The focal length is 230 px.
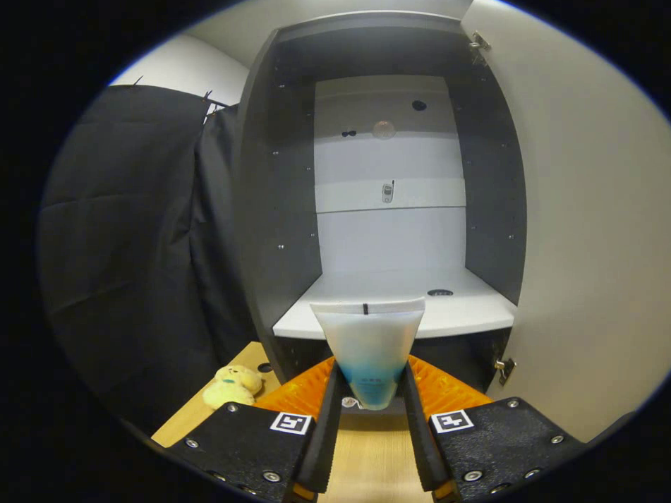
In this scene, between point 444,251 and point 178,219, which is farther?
point 178,219

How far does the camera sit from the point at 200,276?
0.835m

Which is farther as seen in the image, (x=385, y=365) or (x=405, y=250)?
(x=405, y=250)

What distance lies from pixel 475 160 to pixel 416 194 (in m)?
0.156

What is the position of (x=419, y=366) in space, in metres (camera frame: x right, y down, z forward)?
(0.048, 0.079, 0.116)

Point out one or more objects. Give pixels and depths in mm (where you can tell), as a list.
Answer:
- soft plastic tube [370, 345]: 101 mm
- open cabinet [274, 208]: 333 mm
- light wooden tabletop [370, 462]

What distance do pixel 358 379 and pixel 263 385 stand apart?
52.9 centimetres

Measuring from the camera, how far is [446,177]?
447 millimetres

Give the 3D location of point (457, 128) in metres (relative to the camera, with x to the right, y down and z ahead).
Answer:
(0.270, -0.341, 0.418)

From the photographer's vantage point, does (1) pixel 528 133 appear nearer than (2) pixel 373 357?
No

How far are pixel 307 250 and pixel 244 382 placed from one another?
397 mm

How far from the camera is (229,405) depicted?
70mm

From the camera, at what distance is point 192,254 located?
0.834m

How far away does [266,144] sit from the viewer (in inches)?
11.62

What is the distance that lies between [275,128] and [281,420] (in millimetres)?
397

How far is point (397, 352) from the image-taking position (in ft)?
0.340

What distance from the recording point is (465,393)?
7.7 cm

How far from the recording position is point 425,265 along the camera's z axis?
1.617 ft
